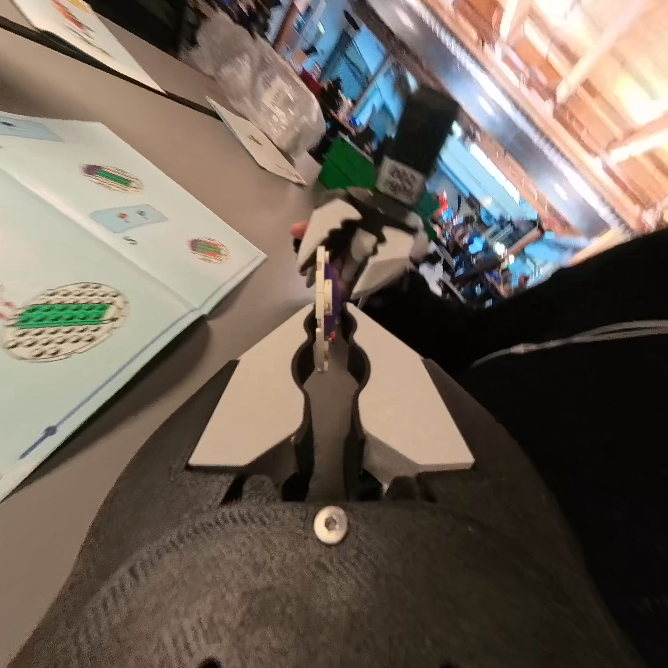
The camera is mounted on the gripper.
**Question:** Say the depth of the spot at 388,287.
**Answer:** Approximately 29.1 centimeters

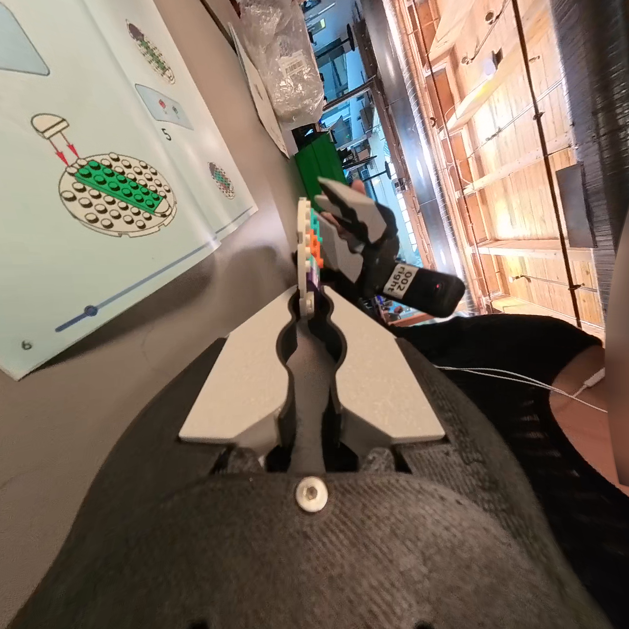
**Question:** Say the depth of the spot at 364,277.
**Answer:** Approximately 27.6 centimeters

